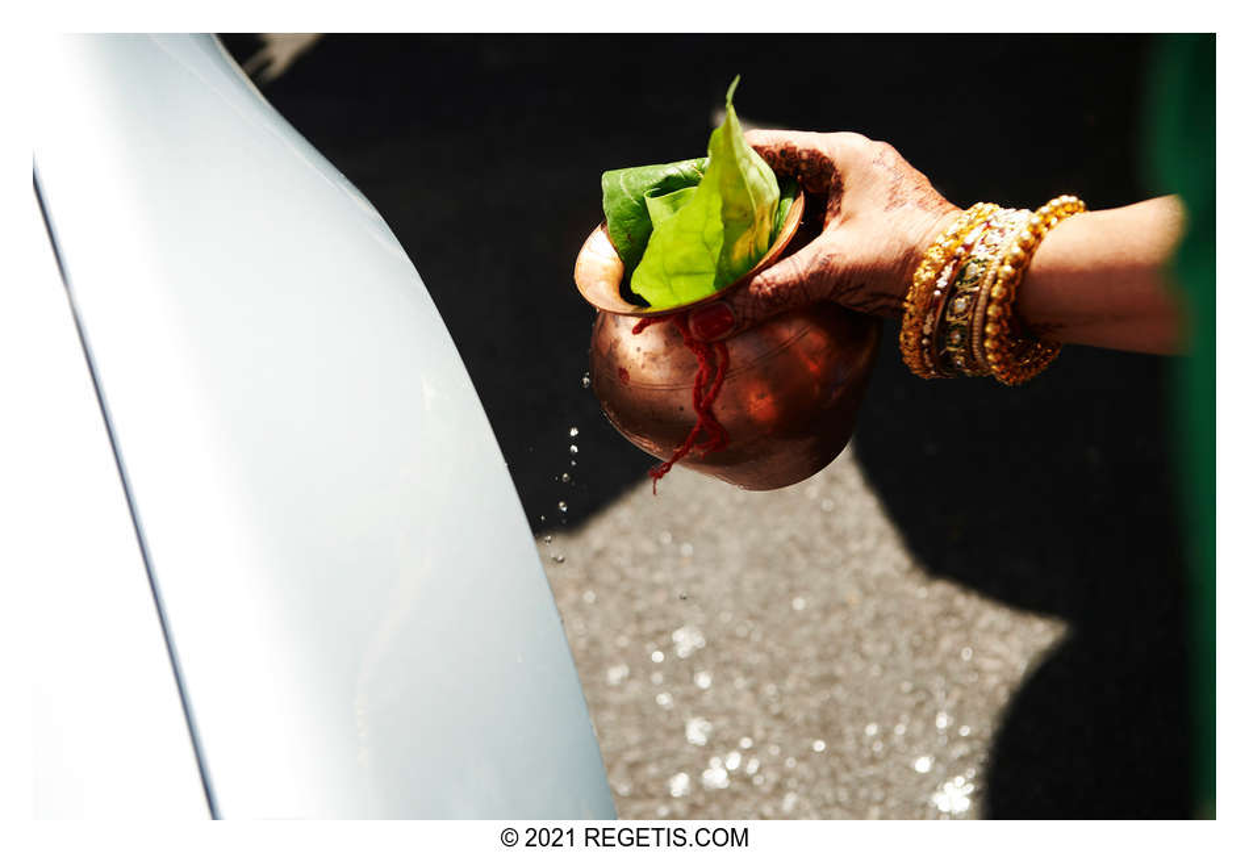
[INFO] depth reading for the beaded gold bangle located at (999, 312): 55.5 centimeters
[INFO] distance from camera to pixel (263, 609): 47.8 centimeters
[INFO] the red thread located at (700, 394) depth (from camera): 58.2 centimeters
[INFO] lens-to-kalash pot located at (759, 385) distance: 57.9 centimeters
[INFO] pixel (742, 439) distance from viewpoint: 59.4 centimeters
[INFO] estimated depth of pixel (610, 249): 60.0 centimeters
